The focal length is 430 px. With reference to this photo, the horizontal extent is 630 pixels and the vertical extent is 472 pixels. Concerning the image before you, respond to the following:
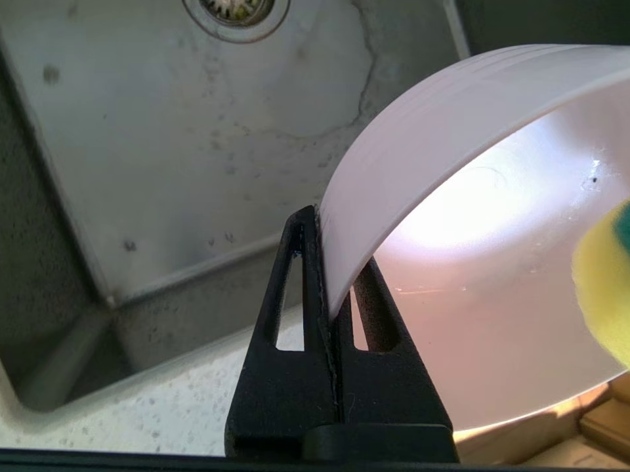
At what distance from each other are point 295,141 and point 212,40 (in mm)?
136

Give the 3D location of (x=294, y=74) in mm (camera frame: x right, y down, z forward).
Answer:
(-22, -175, 463)

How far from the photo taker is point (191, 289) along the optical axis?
38.5 centimetres

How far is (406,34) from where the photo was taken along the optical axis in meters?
0.508

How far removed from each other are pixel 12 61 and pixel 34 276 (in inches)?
9.26

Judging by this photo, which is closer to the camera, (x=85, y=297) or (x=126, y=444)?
(x=126, y=444)

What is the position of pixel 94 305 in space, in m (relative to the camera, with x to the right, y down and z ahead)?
(-0.204, 0.064, 0.377)

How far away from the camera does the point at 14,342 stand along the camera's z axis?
0.729 feet

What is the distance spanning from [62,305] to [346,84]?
36.1cm

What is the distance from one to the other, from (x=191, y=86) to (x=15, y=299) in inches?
10.79

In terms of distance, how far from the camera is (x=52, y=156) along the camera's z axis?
38.6 centimetres

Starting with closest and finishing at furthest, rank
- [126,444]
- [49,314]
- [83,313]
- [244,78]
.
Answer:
[126,444]
[49,314]
[83,313]
[244,78]

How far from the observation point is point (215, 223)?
43.0 cm

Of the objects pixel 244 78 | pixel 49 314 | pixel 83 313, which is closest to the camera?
pixel 49 314

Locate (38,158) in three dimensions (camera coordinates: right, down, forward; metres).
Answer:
(-0.258, -0.072, 0.375)

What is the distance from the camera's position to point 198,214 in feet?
1.396

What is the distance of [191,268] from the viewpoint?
420 millimetres

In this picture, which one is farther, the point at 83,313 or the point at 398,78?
the point at 398,78

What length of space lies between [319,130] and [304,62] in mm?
76

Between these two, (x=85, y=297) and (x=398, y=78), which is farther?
(x=398, y=78)

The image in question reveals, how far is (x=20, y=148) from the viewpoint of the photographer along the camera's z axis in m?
0.347

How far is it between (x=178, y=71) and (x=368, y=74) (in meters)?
0.209

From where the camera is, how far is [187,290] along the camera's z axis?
383 millimetres
